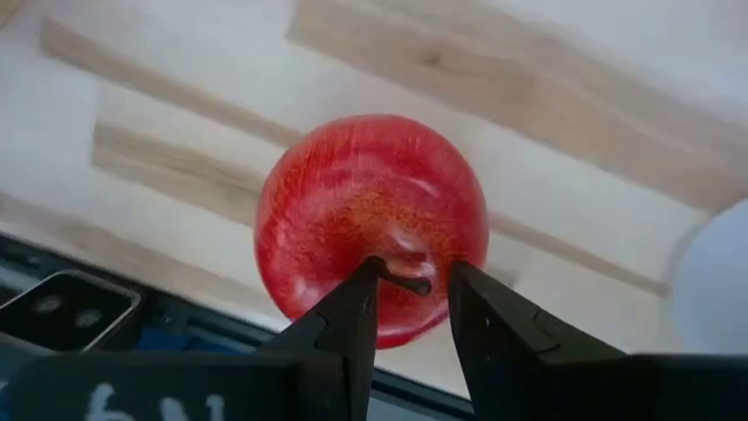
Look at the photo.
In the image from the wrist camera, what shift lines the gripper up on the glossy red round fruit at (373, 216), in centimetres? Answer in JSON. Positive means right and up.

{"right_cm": -1, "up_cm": 2}

